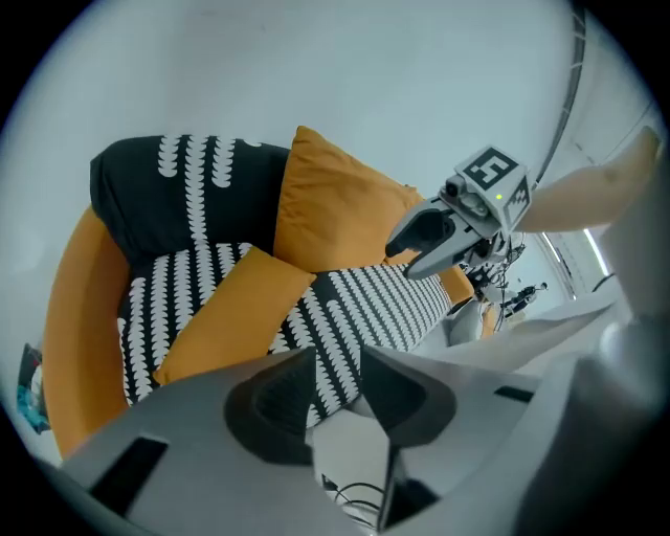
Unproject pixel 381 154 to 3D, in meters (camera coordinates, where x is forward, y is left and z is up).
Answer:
(0.521, -0.177, 0.445)

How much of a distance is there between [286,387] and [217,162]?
17.62 inches

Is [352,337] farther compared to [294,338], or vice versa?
[352,337]

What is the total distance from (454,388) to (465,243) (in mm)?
164

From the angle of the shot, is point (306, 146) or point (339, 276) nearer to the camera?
point (306, 146)

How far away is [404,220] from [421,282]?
28.79 inches

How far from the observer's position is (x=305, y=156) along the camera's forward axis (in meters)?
0.297

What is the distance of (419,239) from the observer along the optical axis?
231 millimetres

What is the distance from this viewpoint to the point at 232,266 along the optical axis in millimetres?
412

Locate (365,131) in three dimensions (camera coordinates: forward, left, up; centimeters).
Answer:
(41.8, -9.9, 45.4)

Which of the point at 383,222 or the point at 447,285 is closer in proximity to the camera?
the point at 383,222

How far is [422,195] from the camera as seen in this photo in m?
0.859

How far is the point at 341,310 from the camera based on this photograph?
0.487 meters

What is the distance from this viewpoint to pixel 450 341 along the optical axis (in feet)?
4.011

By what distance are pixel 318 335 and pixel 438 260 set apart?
1.149 feet

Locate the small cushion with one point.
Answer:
(225, 315)

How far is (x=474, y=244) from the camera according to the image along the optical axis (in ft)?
0.474

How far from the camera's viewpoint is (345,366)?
1.281 feet
